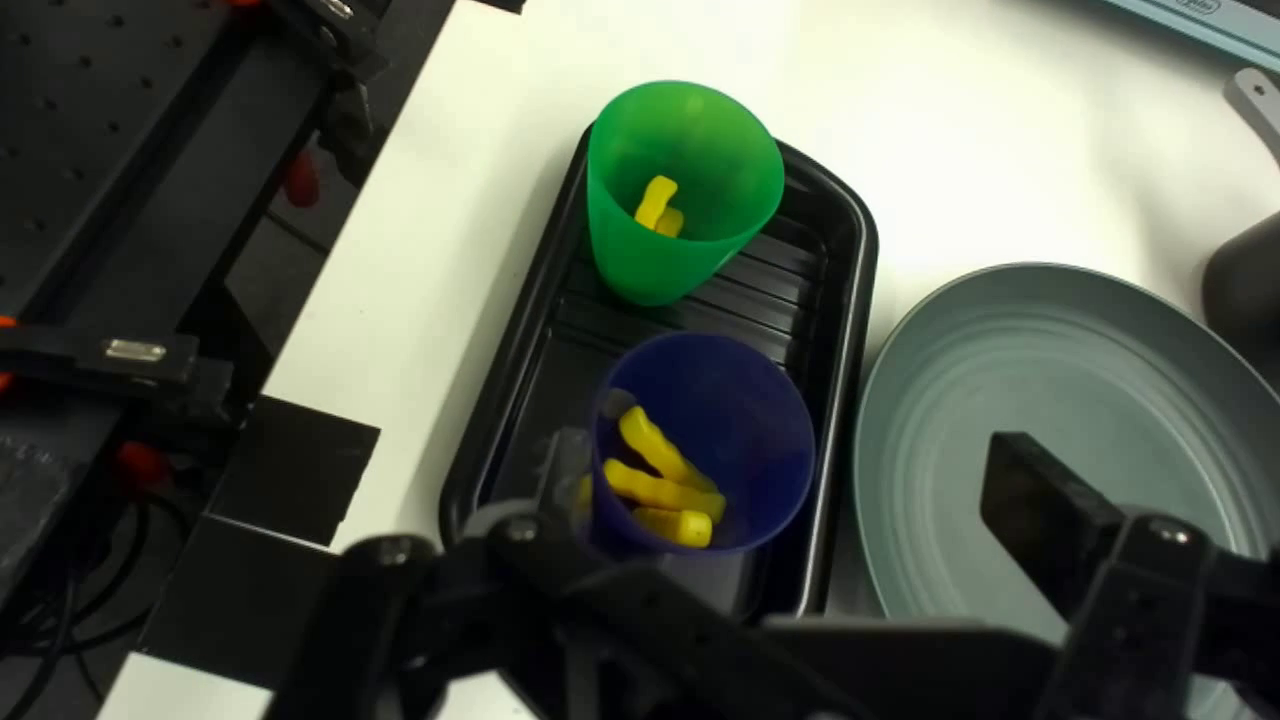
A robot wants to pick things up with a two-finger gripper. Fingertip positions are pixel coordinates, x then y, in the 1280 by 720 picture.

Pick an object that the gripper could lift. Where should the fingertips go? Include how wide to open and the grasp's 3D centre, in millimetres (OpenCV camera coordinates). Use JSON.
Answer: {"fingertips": [[562, 202], [741, 282]], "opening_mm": 90, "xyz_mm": [4, -55, 337]}

